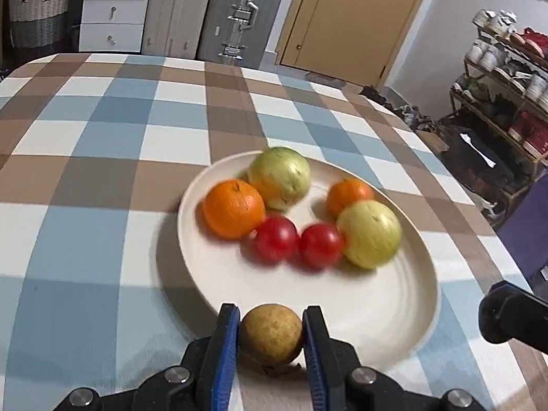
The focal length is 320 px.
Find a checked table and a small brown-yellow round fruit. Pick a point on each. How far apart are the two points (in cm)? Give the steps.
Checked table: pixel (71, 197), depth ≈ 20.9 cm
Small brown-yellow round fruit: pixel (272, 332), depth ≈ 10.8 cm
Gap across the image ≈ 16.4 cm
Depth gap = 20.9 − 10.8 = 10.1 cm
Distance = √(gap across the image² + depth gap²) = √(16.4² + 10.1²) = 19.3 cm
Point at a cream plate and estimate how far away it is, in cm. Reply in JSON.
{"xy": [383, 310], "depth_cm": 22.0}
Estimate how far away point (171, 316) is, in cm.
17.5
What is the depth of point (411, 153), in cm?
46.3
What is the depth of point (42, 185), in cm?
20.7
